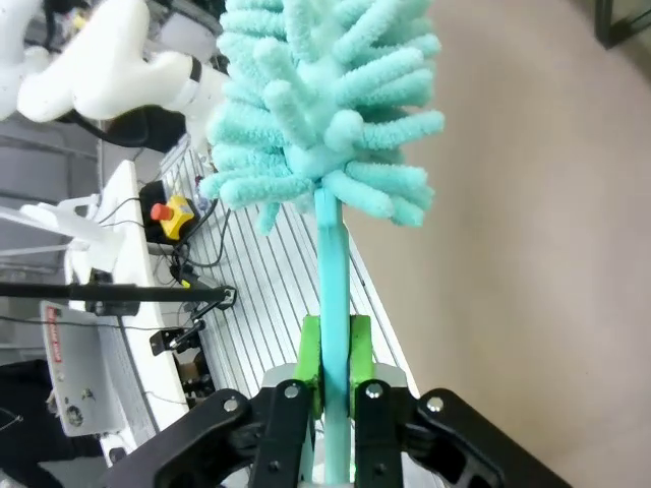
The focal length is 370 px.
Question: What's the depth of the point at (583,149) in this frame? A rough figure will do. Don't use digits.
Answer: thirty centimetres

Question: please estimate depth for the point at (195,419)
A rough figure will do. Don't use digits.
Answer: nine centimetres

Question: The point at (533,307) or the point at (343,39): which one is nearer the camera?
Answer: the point at (343,39)

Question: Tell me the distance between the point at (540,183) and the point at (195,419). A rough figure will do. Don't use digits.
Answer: thirty-seven centimetres

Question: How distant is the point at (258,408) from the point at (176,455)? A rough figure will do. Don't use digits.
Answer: three centimetres

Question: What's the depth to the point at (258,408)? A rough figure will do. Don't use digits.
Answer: ten centimetres

